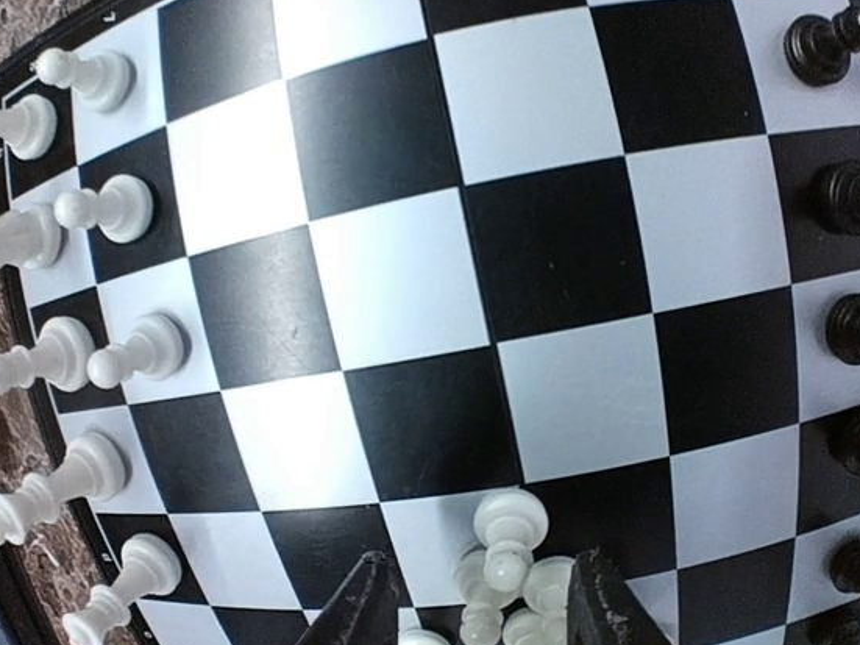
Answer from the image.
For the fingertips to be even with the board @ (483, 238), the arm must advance four centimetres.
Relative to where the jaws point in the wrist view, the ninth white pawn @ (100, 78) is nine centimetres up.
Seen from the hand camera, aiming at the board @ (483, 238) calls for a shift up.
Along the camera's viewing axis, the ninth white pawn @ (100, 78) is ten centimetres out.
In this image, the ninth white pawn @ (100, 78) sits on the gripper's left.
